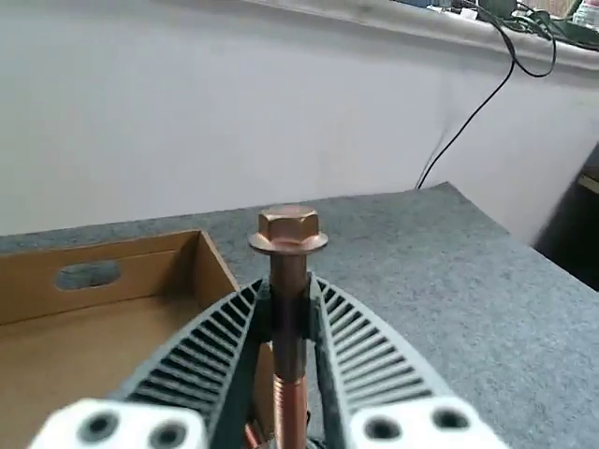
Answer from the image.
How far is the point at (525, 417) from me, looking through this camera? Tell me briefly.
Roughly 35.9cm from the viewpoint.
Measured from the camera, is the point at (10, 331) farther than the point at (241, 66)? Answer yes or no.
No
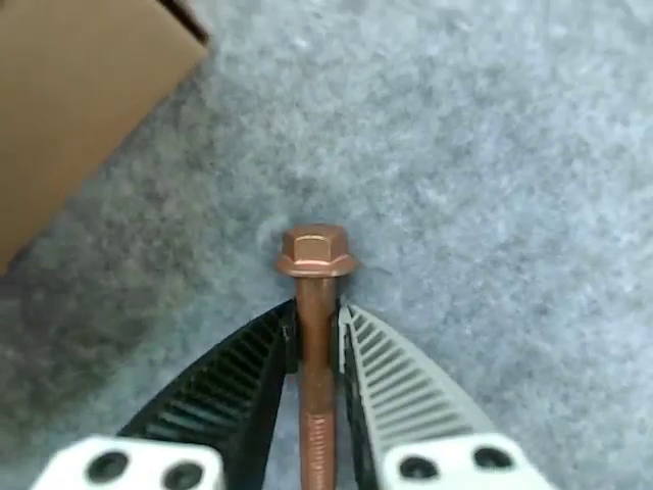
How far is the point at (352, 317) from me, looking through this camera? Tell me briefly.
Roughly 11.5cm from the viewpoint.
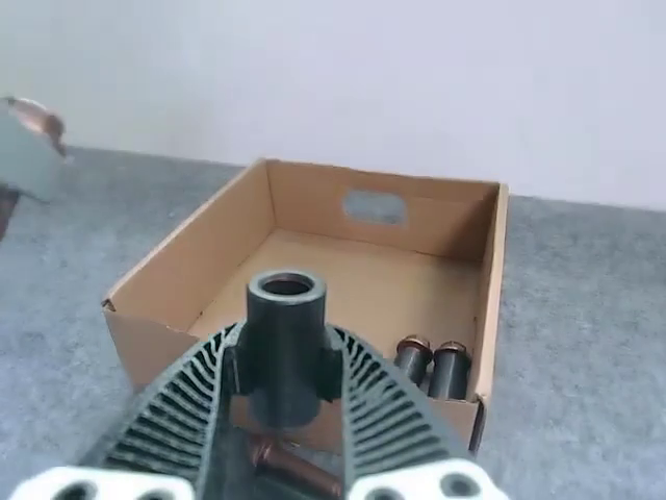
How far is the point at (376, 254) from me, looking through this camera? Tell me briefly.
Roughly 36.6cm from the viewpoint.
